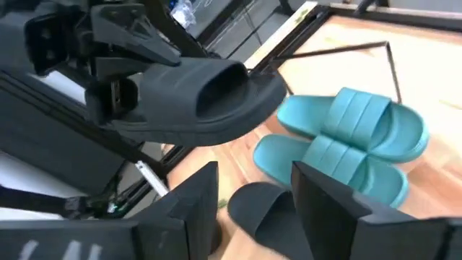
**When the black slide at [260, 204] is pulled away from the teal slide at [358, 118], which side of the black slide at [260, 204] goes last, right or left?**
right

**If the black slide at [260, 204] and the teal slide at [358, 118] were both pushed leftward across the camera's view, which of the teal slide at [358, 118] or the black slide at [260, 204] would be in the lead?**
the black slide

